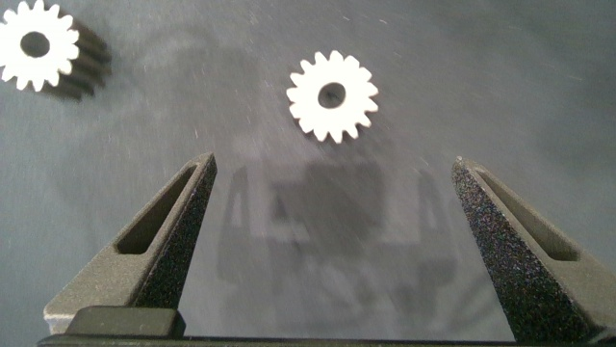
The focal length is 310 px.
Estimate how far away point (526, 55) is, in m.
0.177
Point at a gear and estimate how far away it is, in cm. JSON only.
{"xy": [330, 99], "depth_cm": 15.8}
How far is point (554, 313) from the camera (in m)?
0.070
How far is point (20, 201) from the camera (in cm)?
17.0
